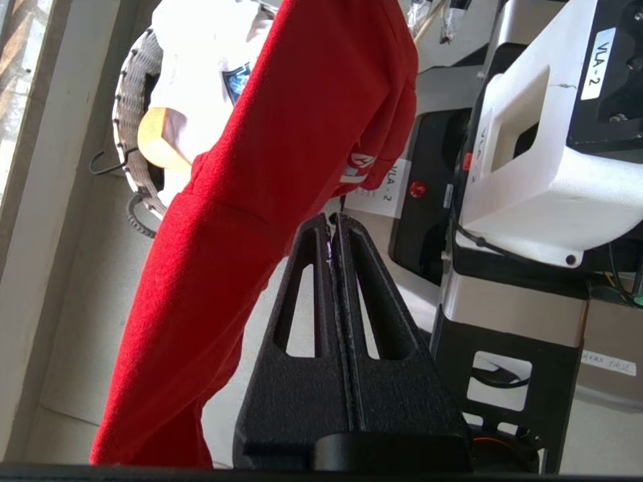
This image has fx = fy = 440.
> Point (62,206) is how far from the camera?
934mm.
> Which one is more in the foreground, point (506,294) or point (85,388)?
Point (506,294).
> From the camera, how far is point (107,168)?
1034mm.
